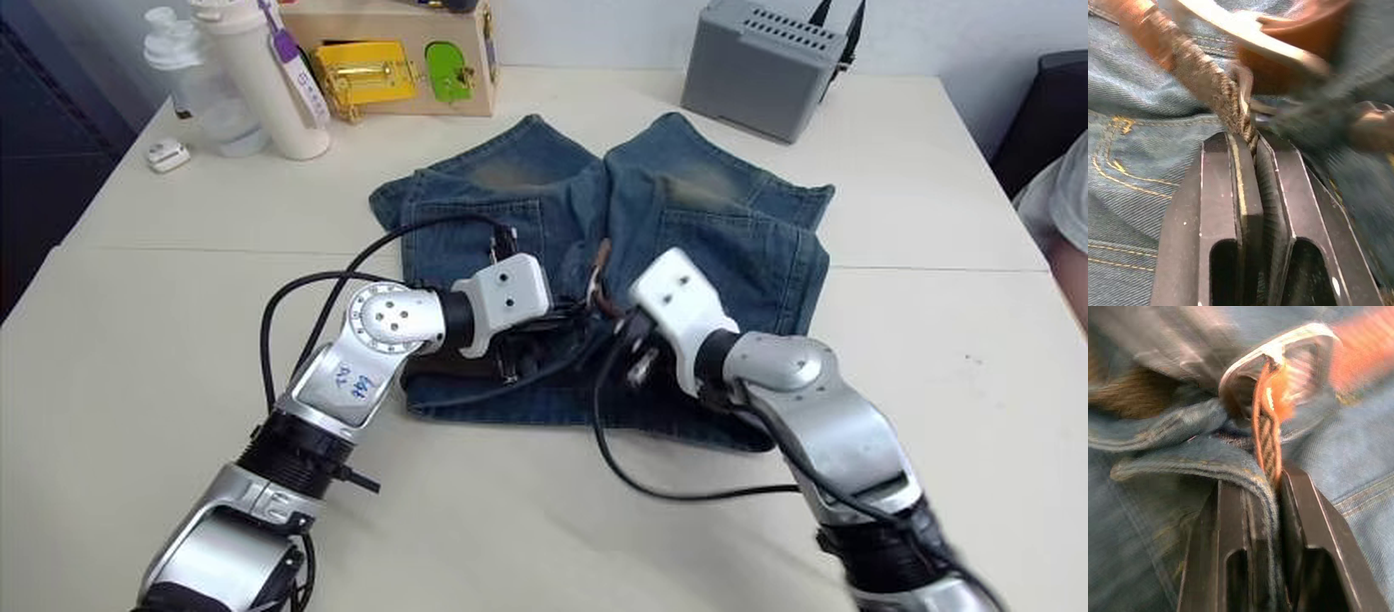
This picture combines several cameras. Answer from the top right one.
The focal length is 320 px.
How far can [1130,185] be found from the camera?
121 millimetres

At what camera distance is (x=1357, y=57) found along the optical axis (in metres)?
0.080

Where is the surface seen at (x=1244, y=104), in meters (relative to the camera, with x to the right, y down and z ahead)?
(0.001, -0.013, 0.084)

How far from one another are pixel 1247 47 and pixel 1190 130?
5.4cm

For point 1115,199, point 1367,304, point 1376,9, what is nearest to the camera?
point 1367,304

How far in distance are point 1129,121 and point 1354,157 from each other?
101mm

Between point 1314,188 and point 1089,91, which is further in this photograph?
point 1089,91

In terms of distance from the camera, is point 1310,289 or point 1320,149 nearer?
point 1310,289

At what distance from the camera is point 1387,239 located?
8.4cm

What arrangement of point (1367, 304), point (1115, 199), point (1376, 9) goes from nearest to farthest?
1. point (1367, 304)
2. point (1376, 9)
3. point (1115, 199)

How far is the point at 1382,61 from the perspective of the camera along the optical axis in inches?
3.01

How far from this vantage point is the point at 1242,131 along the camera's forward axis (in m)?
0.084

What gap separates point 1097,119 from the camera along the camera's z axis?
156mm

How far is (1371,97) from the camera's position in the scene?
0.081 metres

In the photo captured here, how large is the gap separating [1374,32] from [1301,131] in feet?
0.098

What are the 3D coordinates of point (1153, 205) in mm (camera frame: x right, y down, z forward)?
(-31, 18, 113)

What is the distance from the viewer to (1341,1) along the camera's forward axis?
0.258 ft

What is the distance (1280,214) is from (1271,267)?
0.012 meters

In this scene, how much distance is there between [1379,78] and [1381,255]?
4.4 cm

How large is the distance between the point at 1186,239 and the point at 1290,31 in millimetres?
56

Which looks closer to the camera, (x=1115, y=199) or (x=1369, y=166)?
(x=1369, y=166)

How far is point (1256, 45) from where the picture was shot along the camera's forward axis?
79 mm

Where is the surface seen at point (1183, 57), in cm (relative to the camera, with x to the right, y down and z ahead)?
(-1.5, -2.4, 8.1)
